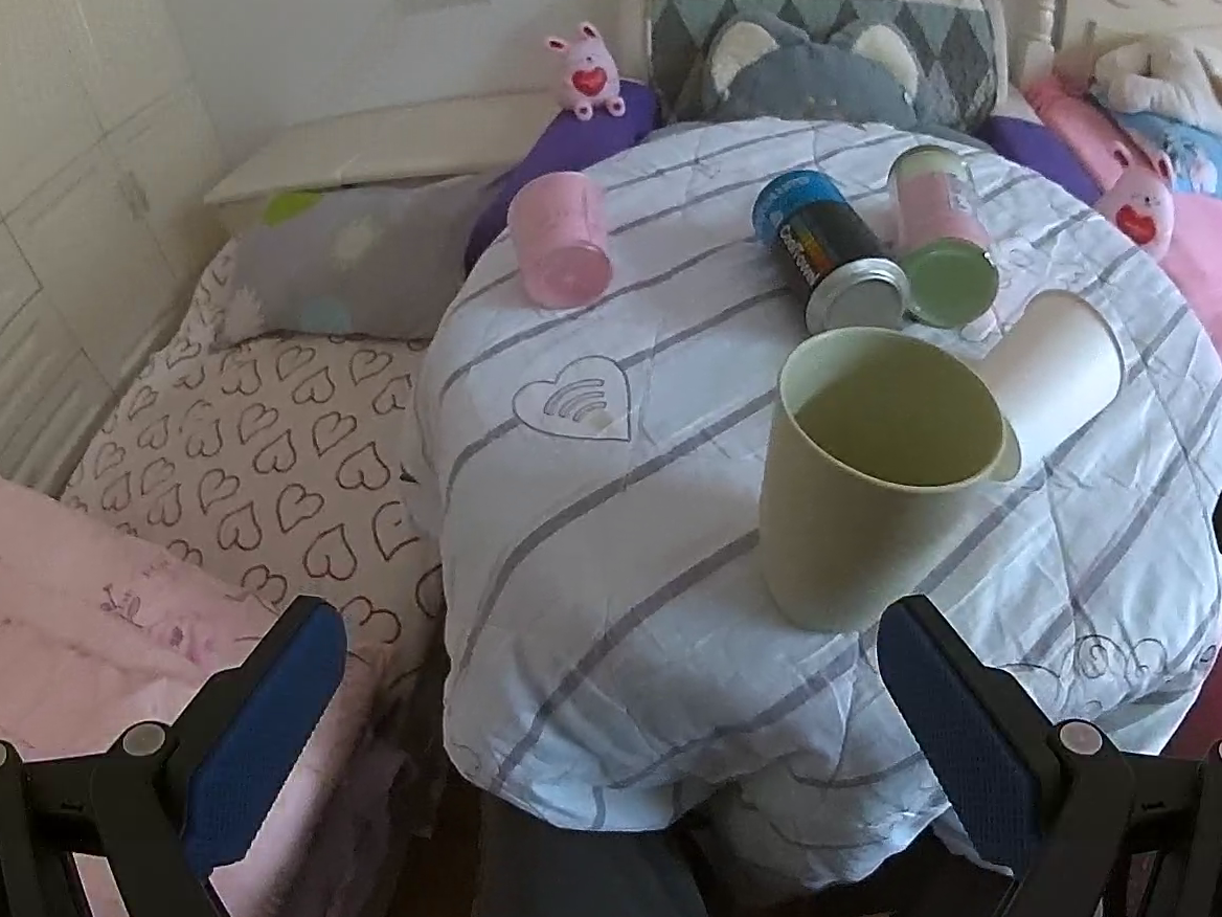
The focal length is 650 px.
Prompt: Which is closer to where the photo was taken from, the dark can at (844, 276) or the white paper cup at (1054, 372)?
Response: The white paper cup.

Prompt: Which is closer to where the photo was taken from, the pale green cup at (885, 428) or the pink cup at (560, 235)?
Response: The pale green cup.

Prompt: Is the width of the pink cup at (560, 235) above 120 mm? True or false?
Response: False.

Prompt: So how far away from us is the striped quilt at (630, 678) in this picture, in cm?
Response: Roughly 27.1 cm.

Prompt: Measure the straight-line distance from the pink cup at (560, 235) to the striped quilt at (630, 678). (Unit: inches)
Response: Roughly 10.0 in.

